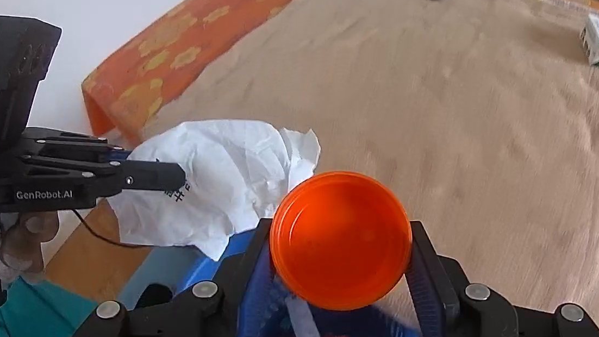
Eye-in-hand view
the orange plastic cup width across: 4.6 cm
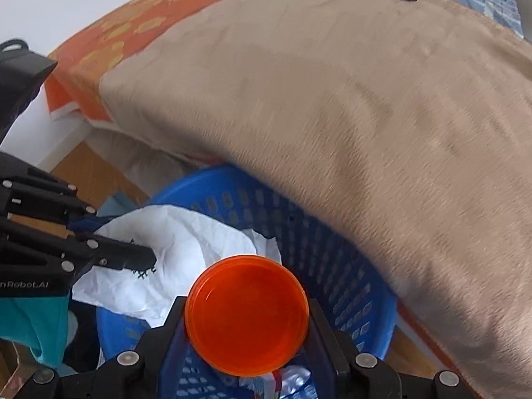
the orange cup width across: 4.7 cm
